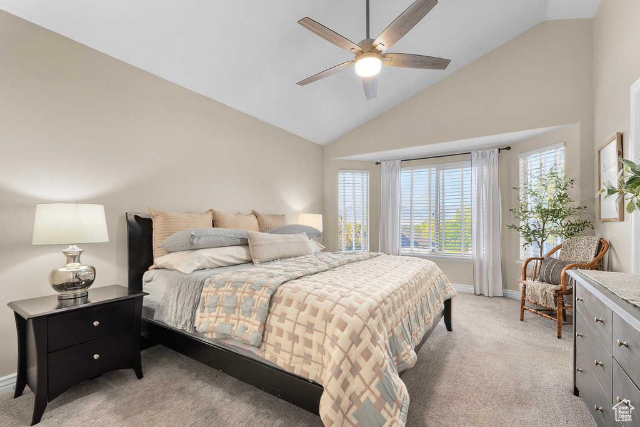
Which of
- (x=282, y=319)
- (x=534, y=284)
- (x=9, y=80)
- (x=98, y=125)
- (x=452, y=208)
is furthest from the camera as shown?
(x=452, y=208)

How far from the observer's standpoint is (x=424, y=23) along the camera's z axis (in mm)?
3227

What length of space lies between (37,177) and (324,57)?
9.53 ft

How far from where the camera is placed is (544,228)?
3631 mm

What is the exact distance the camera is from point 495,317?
3455 millimetres

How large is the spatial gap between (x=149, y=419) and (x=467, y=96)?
492 cm

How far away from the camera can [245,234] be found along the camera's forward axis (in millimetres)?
2834

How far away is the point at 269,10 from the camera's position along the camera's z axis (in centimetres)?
257

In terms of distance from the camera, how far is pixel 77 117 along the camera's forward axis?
2383 millimetres

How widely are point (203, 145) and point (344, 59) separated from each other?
1.94 m

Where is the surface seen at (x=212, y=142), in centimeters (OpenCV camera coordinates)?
(-127, -84, 345)

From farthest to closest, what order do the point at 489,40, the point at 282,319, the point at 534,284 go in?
the point at 489,40, the point at 534,284, the point at 282,319

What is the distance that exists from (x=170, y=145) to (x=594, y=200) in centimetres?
481

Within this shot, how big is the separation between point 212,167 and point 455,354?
3149mm

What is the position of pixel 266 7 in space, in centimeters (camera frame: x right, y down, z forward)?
(-46, -179, 253)

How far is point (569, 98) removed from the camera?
3521 mm

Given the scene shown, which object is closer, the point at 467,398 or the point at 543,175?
the point at 467,398

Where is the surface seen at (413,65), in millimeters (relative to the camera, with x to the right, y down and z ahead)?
(784, -1243, 2445)

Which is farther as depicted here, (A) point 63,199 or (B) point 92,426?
(A) point 63,199

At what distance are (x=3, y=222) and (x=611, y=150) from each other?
5.05 meters

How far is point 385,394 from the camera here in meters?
1.31

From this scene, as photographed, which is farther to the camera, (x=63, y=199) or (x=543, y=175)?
(x=543, y=175)

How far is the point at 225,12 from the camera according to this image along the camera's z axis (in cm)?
247
